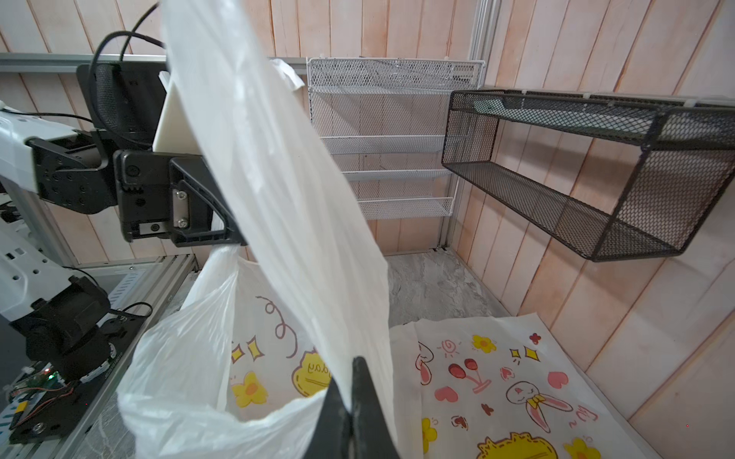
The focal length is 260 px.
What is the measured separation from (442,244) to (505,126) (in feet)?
1.129

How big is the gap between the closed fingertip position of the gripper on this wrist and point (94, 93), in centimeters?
28.3

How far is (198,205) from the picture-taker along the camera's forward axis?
192mm

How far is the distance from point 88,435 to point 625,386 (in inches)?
29.19

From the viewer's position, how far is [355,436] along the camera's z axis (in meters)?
0.062

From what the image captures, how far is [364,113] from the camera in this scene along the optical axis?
56.2 cm

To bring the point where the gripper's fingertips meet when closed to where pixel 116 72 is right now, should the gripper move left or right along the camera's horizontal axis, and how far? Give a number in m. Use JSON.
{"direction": "left", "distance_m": 0.195}

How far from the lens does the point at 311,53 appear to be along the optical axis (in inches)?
21.63

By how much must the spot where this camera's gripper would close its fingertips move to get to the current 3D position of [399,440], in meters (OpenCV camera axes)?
(0.059, 0.204, 0.230)

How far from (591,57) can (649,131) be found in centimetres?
27.1

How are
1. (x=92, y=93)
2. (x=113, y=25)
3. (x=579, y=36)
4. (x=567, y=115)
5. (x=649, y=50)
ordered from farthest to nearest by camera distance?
(x=113, y=25) → (x=579, y=36) → (x=649, y=50) → (x=567, y=115) → (x=92, y=93)

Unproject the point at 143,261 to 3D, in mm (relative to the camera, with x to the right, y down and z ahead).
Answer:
(-545, 86, 667)

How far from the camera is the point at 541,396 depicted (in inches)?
14.27

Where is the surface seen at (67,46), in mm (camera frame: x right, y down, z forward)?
(-543, -320, 486)

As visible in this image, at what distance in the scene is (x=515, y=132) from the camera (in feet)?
1.688

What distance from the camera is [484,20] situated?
1.809ft

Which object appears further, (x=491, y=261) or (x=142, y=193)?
(x=491, y=261)

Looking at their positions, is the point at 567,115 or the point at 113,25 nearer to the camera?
the point at 567,115

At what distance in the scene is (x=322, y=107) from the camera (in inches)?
21.45

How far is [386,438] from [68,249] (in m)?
0.911

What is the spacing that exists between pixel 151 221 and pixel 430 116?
1.826 feet

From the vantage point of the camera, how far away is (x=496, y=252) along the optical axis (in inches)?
23.46

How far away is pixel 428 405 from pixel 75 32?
2.816ft

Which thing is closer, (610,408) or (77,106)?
(610,408)

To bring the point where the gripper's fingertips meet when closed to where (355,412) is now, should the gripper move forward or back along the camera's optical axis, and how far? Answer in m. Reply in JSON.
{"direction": "back", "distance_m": 0.027}

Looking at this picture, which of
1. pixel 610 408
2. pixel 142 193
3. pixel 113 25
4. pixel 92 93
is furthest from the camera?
pixel 113 25

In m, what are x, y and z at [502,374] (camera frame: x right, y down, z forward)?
(0.229, 0.211, 0.390)
